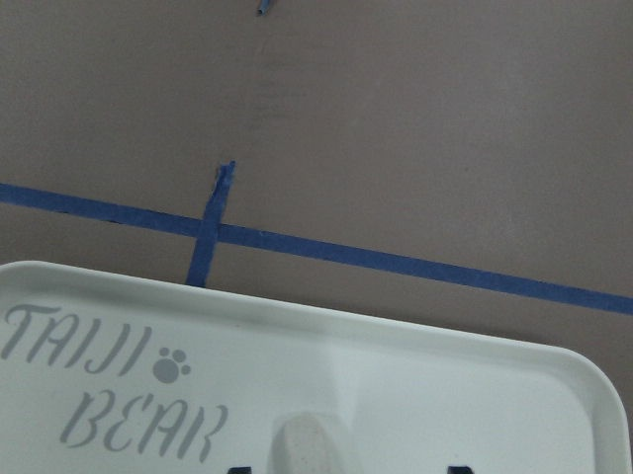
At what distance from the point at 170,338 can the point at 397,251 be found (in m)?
0.121

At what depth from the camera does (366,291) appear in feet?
0.768

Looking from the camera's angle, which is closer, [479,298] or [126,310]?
[126,310]

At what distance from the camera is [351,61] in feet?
0.925

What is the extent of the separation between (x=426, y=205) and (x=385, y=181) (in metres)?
0.027

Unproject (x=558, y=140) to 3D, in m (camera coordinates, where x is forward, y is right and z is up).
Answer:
(0.281, 0.148, 0.061)

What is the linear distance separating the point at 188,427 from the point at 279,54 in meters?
0.210

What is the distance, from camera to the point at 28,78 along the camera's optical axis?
252 millimetres

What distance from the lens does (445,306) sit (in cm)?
23.7

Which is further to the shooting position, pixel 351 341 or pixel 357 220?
pixel 357 220

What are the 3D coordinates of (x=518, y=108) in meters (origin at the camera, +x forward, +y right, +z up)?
(0.286, 0.126, 0.082)

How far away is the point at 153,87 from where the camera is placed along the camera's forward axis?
0.847ft

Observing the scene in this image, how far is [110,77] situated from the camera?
0.257m

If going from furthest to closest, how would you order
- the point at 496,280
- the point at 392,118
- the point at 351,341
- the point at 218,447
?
the point at 392,118 > the point at 496,280 > the point at 351,341 > the point at 218,447

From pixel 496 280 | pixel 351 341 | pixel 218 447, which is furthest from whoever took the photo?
pixel 496 280

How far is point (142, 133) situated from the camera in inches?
9.76

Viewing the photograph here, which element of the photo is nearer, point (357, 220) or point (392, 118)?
point (357, 220)

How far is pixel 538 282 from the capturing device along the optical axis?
248 mm

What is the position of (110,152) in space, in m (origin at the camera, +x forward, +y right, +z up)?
(0.242, -0.109, 0.046)

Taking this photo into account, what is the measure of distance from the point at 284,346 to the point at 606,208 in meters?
0.204

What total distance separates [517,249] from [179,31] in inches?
9.16

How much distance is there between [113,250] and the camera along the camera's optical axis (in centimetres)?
22.5

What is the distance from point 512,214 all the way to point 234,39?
19.3 cm
